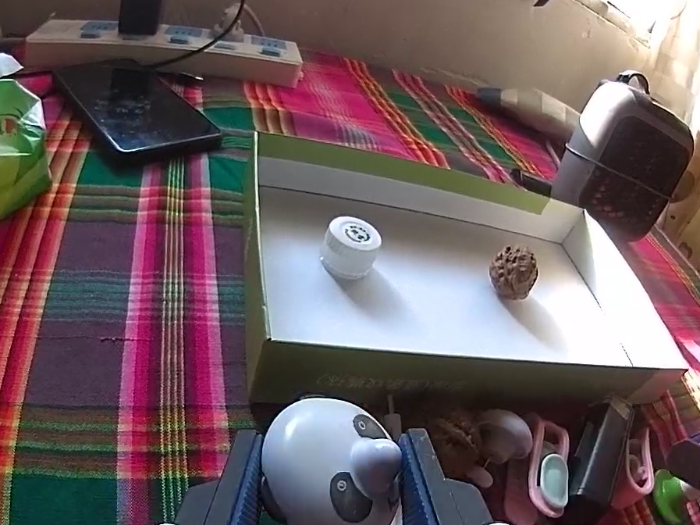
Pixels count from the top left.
Q: Any idea how wide the white rounded gadget at 350,246 is, in mm?
A: Approx. 26 mm
Q: If I'm looking through this camera, how far away is the white rounded gadget at 350,246, in mm?
A: Approx. 221 mm
Q: The walnut at 515,267 and the power strip at 64,41: which of them is farther from the lens?
A: The power strip
